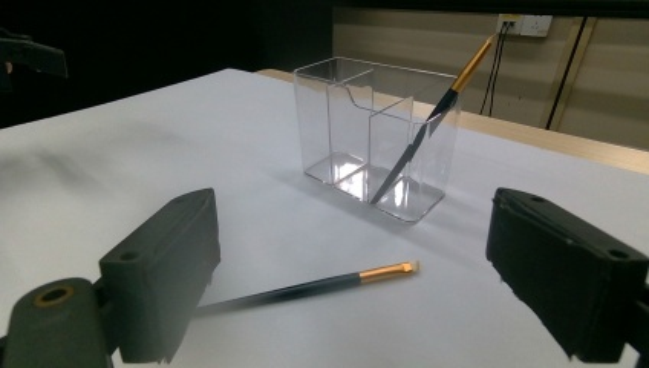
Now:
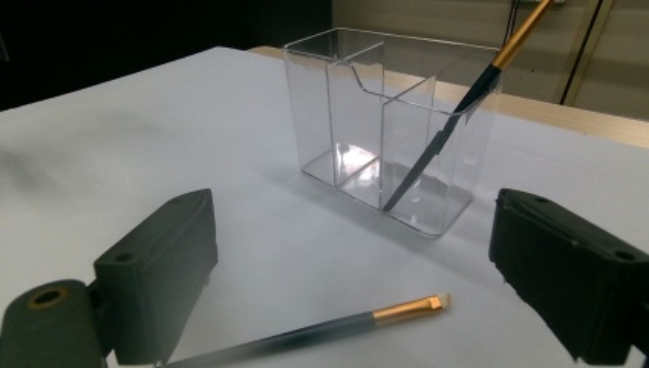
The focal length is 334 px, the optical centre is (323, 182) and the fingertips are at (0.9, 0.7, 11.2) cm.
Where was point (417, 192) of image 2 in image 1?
[396, 189]
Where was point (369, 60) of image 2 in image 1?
[361, 83]
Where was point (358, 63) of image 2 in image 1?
[352, 85]
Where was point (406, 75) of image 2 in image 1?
[391, 97]
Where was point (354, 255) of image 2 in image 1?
[345, 236]
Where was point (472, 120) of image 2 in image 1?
[436, 131]
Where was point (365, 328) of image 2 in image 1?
[351, 284]
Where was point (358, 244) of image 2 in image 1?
[349, 228]
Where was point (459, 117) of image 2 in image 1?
[426, 127]
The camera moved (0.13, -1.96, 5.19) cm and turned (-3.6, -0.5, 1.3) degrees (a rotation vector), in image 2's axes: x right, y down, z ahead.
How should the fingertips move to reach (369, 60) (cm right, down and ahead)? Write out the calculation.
Match in image 1: (361, 83)
Lens distortion: small
Without the rotation = (361, 83) rotated by (3.6, 0.5, -1.3) degrees = (362, 59)
Disparity in x = 362 - 369 = -7 px, too small to triangulate
Depth ≈ 22.5 cm
Right of the camera = (x - centre x) · depth / focal length = (369 - 323) · 22.5 / 334 = 3.1 cm
Down from the camera = (y - centre y) · depth / focal length = (60 - 182) · 22.5 / 334 = -8.2 cm
Offset = (right, down, depth) - fingertips = (3.1, -8.2, 22.5) - (0.9, 0.7, 11.2) = (2.2, -8.9, 11.3) cm
Between the fingers? no
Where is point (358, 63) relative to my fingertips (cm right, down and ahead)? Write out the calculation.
Match in image 1: (352, 85)
Lens distortion: small
Without the rotation = (352, 85) rotated by (3.6, 0.5, -1.3) degrees = (353, 61)
Disparity in x = 353 - 358 = -5 px, too small to triangulate
Depth ≈ 21.9 cm
Right of the camera = (x - centre x) · depth / focal length = (358 - 323) · 21.9 / 334 = 2.3 cm
Down from the camera = (y - centre y) · depth / focal length = (63 - 182) · 21.9 / 334 = -7.8 cm
Offset = (right, down, depth) - fingertips = (2.3, -7.8, 21.9) - (0.9, 0.7, 11.2) = (1.4, -8.5, 10.7) cm
Between the fingers? no
